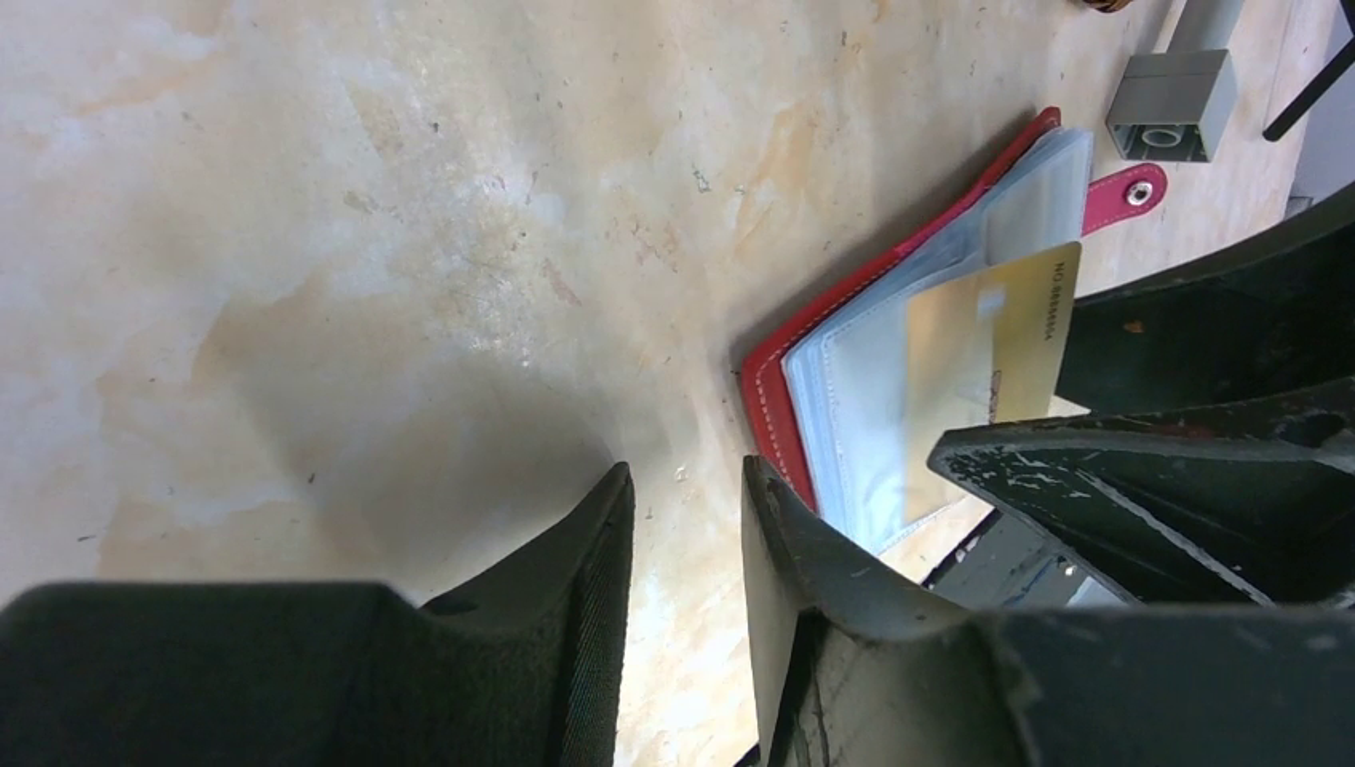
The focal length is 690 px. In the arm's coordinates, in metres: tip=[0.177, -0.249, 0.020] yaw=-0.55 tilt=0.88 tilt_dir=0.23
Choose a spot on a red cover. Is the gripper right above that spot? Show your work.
Red cover: at (769, 408)
Spot straight below the gripper: (655, 457)
Gap right in the image ≈ 0.028 m
Gap up in the image ≈ 0.008 m
Image right, in the arm's axes = (cos(yaw), sin(yaw)) = (cos(-0.55), sin(-0.55)) = (0.853, -0.523)
Image up, in the arm's axes = (-sin(yaw), cos(yaw)) = (0.523, 0.853)
Move = gap right · image right + gap up · image up = 0.028 · (0.853, -0.523) + 0.008 · (0.523, 0.853) = (0.028, -0.008) m
Target = tip + move = (0.177, -0.249) + (0.028, -0.008) = (0.205, -0.257) m
Length of the move = √(0.028² + (-0.008)²) = 0.029 m
Lined up (within 0.02 m)? 0.029 ≥ 0.02, so no
